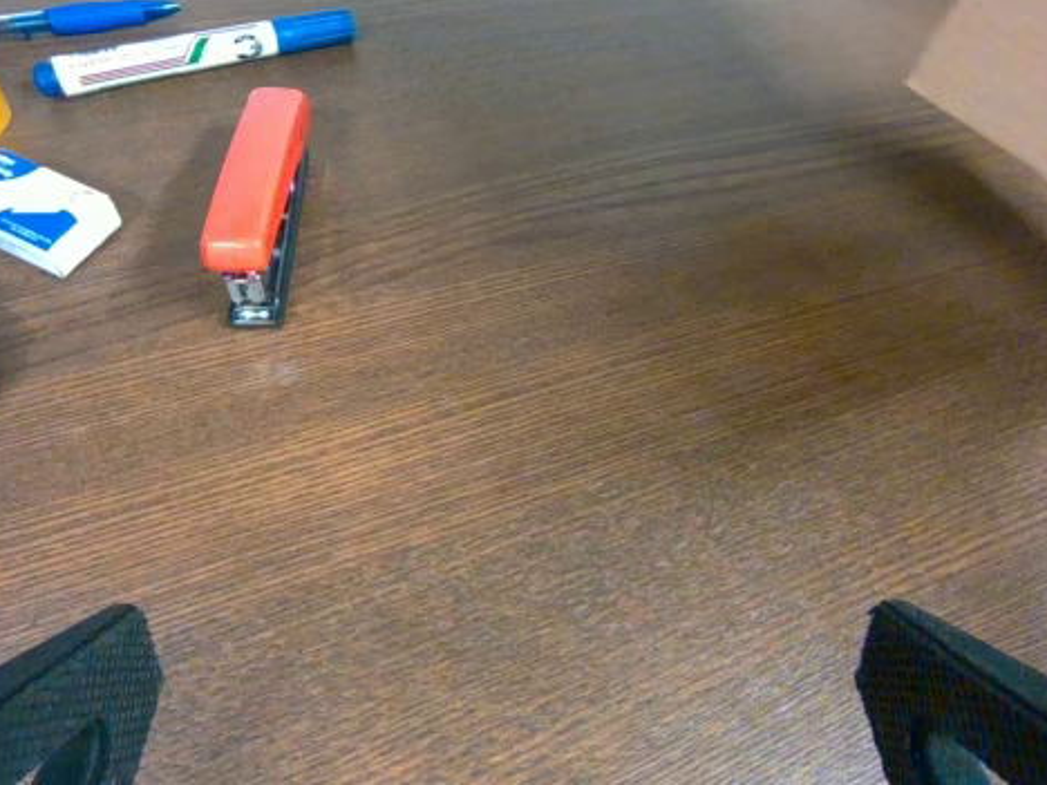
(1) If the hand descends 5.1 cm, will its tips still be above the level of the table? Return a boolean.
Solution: True.
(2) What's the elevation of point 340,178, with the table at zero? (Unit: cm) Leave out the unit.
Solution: 0.0
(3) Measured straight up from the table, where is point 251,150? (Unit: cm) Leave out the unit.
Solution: 3.6
